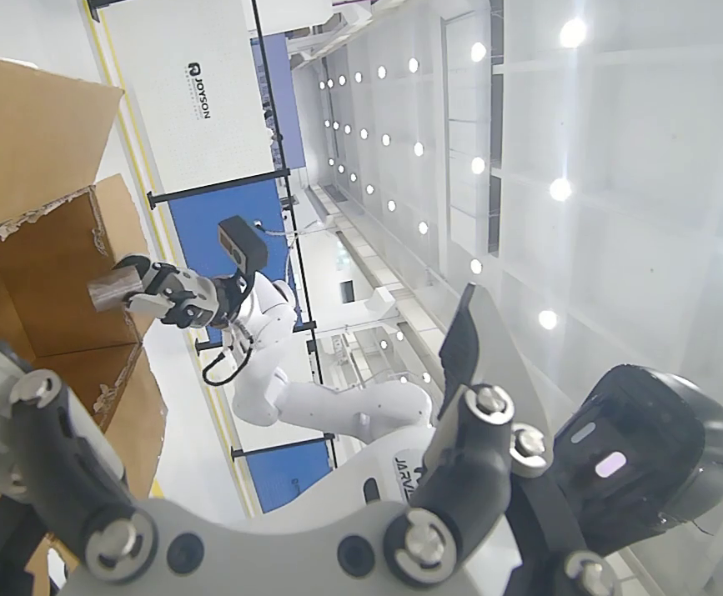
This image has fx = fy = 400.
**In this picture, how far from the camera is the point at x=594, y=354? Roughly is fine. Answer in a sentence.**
The range from the camera to the point at x=594, y=354 is 584 centimetres.

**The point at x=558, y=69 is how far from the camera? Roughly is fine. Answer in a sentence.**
From the viewpoint of this photo, the point at x=558, y=69 is 513 centimetres away.

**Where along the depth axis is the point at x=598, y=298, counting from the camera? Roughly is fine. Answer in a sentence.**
From where the picture was taken, the point at x=598, y=298 is about 563 centimetres away.

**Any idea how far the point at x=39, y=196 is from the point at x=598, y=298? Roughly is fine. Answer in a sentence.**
A string stretched from the point at x=39, y=196 to the point at x=598, y=298 would measure 623 centimetres.

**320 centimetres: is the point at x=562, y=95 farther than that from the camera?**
Yes.

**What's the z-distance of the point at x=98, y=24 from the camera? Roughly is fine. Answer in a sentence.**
The camera sees the point at x=98, y=24 at a depth of 226 centimetres.

